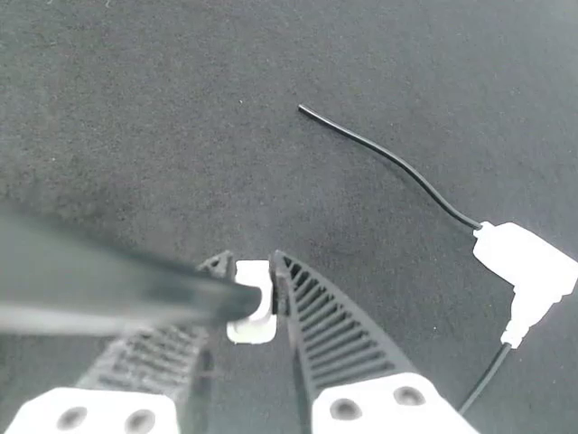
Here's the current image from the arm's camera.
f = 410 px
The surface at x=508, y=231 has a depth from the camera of 232 millimeters.
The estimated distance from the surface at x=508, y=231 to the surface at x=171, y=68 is 215 millimeters.
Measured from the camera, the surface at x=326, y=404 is 75 millimeters away.
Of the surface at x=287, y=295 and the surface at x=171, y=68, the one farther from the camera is the surface at x=171, y=68.
